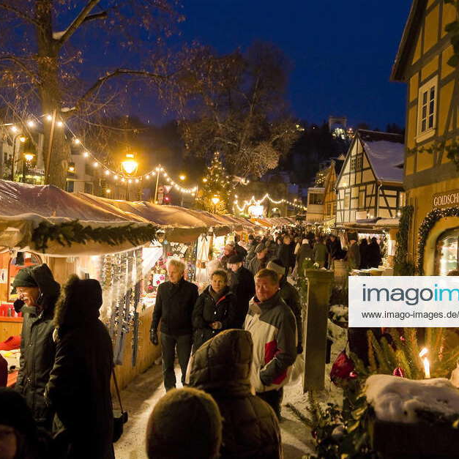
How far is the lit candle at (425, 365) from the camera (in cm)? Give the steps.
Opposite edges: (423, 347), (427, 378)
Actual span: about 18.7 cm
Span in the image = sqrt((427 - 423)^2 + (378 - 347)^2) = 31 px
Focal length: about 420 px
Distance from the camera = focal length * actual span / span in the image = 420 * 18.7 / 31 = 253.4 cm
